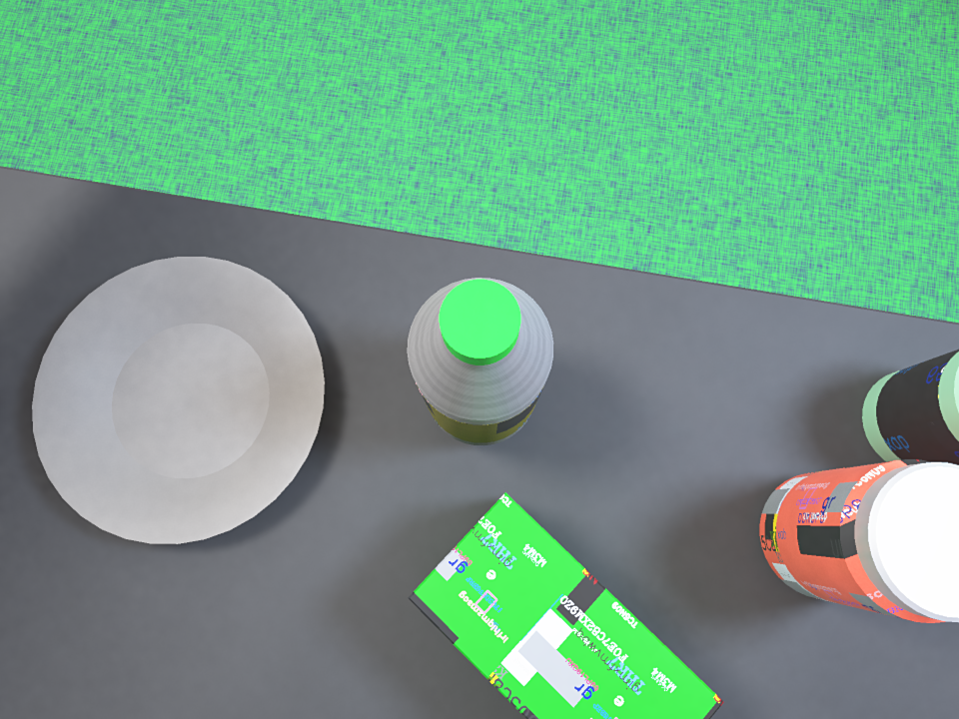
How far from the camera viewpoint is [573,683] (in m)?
0.316

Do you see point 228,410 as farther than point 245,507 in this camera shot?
Yes

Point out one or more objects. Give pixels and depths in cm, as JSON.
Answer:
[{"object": "bottle", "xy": [480, 359], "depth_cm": 26.7}, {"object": "box", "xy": [552, 629], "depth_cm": 32.1}]

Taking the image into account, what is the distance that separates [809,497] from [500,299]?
0.188 meters

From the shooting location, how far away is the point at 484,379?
28.9 cm

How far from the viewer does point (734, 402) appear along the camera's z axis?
1.366 ft

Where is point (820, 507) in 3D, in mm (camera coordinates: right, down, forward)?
(153, 67, 330)

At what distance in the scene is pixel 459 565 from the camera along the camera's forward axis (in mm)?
327

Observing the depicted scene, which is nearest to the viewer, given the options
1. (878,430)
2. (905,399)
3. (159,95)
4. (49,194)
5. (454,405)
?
(454,405)

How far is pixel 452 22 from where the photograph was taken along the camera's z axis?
1329 millimetres

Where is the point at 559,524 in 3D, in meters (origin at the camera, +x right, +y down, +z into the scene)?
(0.044, 0.091, 0.402)

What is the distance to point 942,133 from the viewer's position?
127.7 cm

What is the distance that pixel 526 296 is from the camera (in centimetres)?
31.7

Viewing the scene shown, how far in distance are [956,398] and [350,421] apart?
0.301 meters

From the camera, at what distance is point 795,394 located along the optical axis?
41.7cm

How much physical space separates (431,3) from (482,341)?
4.106 feet

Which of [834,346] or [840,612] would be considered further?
[834,346]

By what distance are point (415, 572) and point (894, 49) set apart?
1.375 m
